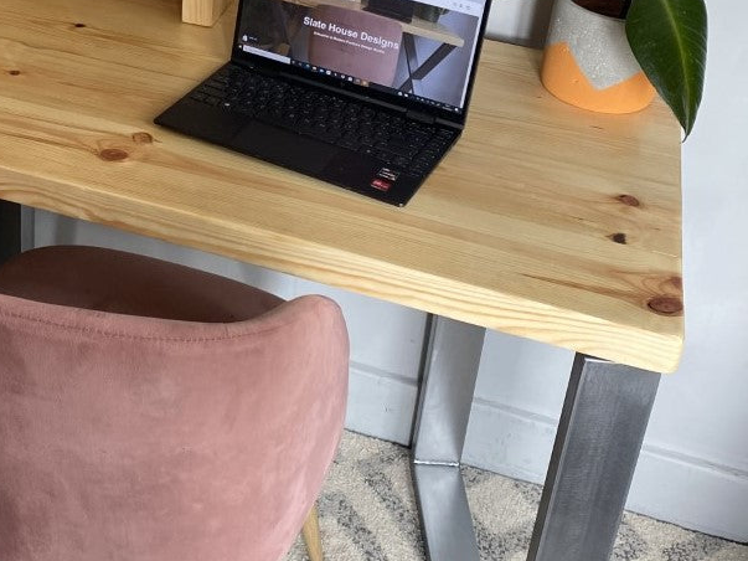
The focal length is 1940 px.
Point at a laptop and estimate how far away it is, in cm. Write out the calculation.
Position in the image: (344, 61)
Edge pixels: (155, 121), (485, 14)
Size in pixels = √((485 - 155)² + (121 - 14)²) = 347 px
Physical size ≈ 39.9 cm
Depth = focal length · physical size / size in pixels = 1940 · 39.9 / 347 = 223.1 cm
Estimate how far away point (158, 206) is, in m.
2.047
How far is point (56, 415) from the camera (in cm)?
183.9
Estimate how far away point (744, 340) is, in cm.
256.7
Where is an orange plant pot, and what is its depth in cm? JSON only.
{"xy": [592, 58], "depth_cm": 224.5}
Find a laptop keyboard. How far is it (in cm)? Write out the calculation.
Position in the image: (328, 118)
Edge pixels: (199, 86), (444, 150)
Size in pixels = √((444 - 199)² + (150 - 86)²) = 253 px
Physical size ≈ 29.2 cm
Depth = focal length · physical size / size in pixels = 1940 · 29.2 / 253 = 223.9 cm
